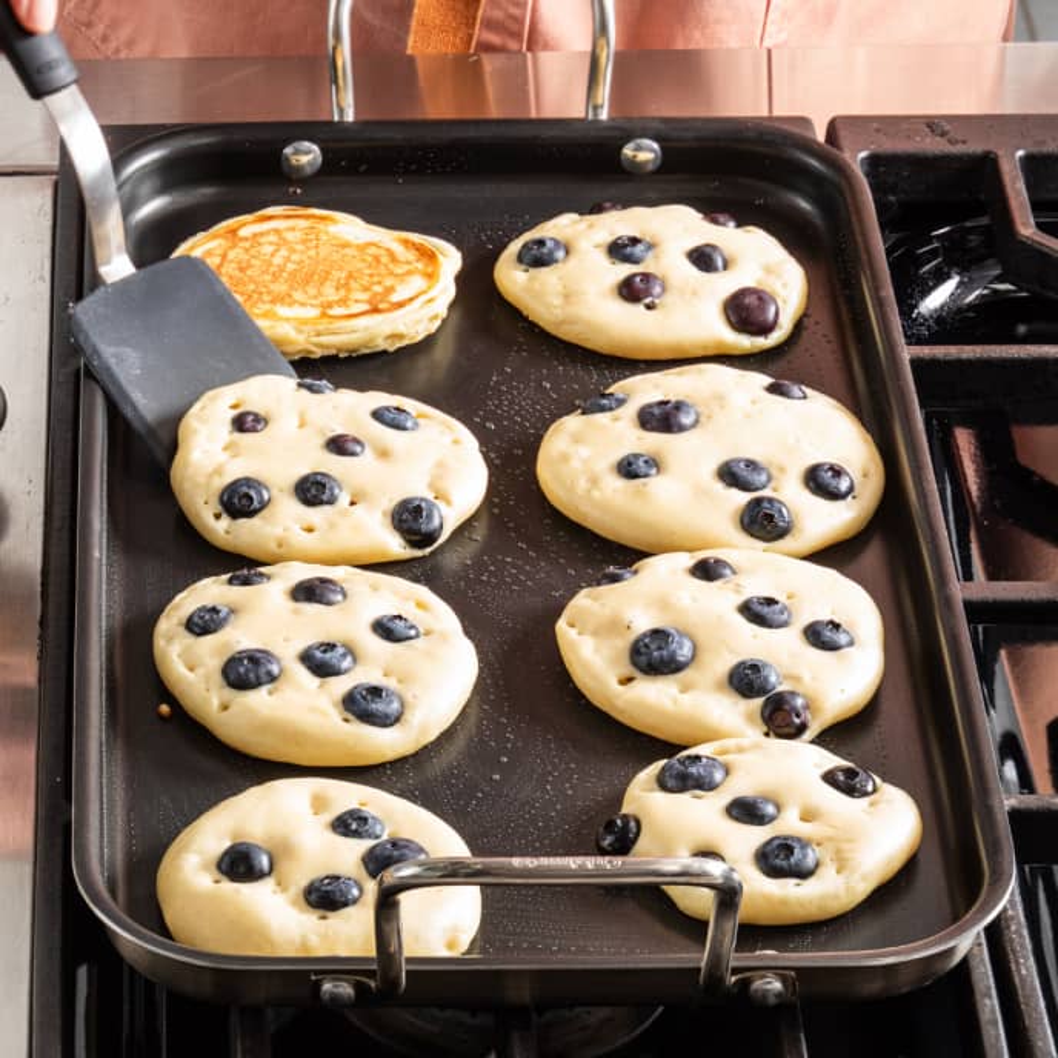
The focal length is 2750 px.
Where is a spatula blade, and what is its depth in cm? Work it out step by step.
Location: (169, 345)
Endpoints: (80, 349), (268, 340)
Span in the image = sqrt((268 - 80)^2 + (349 - 340)^2) = 188 px
Actual span ≈ 7.1 cm
Distance = focal length * actual span / span in the image = 2750 * 7.1 / 188 = 103.9 cm
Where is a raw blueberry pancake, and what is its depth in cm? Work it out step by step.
Location: (712, 463)
Endpoints: (537, 457), (884, 475)
Span in the image = sqrt((884 - 537)^2 + (475 - 457)^2) = 347 px
Actual span ≈ 13.0 cm
Distance = focal length * actual span / span in the image = 2750 * 13.0 / 347 = 103.0 cm
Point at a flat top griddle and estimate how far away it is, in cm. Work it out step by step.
Location: (534, 574)
Endpoints: (203, 128), (849, 989)
Span in the image = sqrt((849 - 203)^2 + (989 - 128)^2) = 1076 px
Actual span ≈ 38.8 cm
Distance = focal length * actual span / span in the image = 2750 * 38.8 / 1076 = 99.2 cm
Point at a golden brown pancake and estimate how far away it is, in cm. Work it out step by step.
Location: (331, 277)
Endpoints: (174, 252), (451, 302)
Span in the image = sqrt((451 - 174)^2 + (302 - 252)^2) = 281 px
Actual span ≈ 11.2 cm
Distance = focal length * actual span / span in the image = 2750 * 11.2 / 281 = 109.6 cm
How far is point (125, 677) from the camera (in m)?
0.964
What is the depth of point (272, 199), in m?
1.147
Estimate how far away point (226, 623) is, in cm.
96.1
